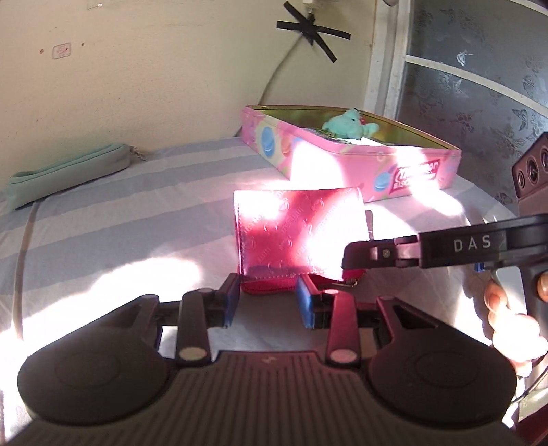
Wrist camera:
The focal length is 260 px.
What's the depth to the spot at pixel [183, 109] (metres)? ~0.428 m
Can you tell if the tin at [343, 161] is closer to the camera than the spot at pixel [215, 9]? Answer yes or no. yes
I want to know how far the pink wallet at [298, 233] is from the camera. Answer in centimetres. ~16.3 cm
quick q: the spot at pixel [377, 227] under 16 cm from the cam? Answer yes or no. no
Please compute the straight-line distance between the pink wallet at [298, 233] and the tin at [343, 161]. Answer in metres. ~0.120 m
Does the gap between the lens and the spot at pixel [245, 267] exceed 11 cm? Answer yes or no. yes
